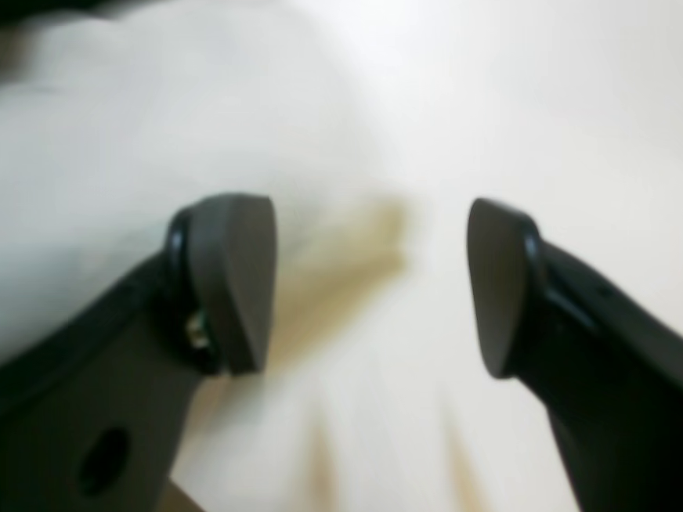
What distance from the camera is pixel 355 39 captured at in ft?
0.714

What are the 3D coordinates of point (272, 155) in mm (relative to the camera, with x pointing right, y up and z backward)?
(-35, 52, -223)

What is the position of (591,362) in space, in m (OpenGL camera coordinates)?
(0.040, -0.017, -0.066)

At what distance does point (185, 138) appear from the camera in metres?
0.227

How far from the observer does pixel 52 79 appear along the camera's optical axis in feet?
0.757

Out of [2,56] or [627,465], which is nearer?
[627,465]

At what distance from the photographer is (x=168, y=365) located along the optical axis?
0.083 metres

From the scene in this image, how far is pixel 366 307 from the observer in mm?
223

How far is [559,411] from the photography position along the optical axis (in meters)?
0.075

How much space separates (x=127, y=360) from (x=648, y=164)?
245 millimetres

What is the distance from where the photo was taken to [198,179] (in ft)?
0.744

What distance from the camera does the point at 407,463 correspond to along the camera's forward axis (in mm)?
224

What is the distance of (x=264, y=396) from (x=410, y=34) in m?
0.201

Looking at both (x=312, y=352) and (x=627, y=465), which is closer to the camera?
(x=627, y=465)

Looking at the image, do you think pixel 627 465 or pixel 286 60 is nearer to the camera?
pixel 627 465

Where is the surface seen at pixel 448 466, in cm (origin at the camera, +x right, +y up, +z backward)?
(5.7, -11.2, -22.3)

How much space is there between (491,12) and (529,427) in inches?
8.45

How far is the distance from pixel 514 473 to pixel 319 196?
0.178m

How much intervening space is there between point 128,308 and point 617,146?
23.2 cm

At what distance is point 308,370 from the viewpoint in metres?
0.226

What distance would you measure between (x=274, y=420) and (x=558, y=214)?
18.3cm
